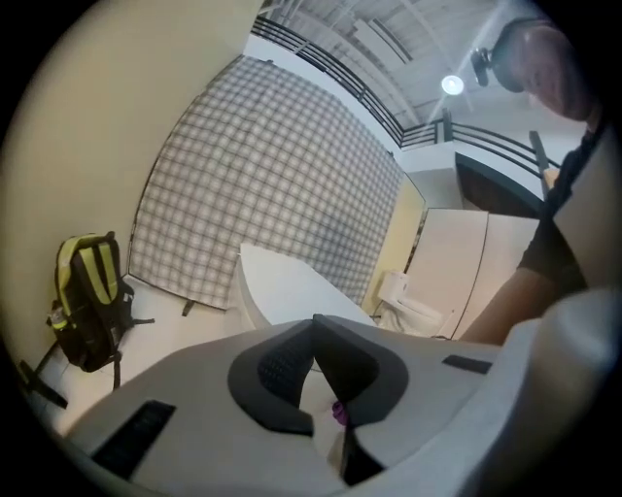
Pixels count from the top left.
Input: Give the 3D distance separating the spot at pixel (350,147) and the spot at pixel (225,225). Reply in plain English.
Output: Straight-line distance, the spot at pixel (350,147) to the spot at pixel (225,225): 109.1 centimetres.
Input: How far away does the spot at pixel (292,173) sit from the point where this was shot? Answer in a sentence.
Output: Looking through the camera, the spot at pixel (292,173) is about 86.8 centimetres away.
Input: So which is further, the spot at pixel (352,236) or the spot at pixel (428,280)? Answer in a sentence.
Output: In terms of distance to the camera, between the spot at pixel (352,236) and the spot at pixel (428,280) the larger belongs to the spot at pixel (428,280).
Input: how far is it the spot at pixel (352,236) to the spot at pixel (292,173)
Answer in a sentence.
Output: The vector from the spot at pixel (352,236) to the spot at pixel (292,173) has a length of 69.6 centimetres.
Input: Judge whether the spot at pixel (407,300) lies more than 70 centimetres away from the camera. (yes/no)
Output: yes
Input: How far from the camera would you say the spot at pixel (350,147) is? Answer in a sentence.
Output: The distance from the camera to the spot at pixel (350,147) is 103.3 centimetres.
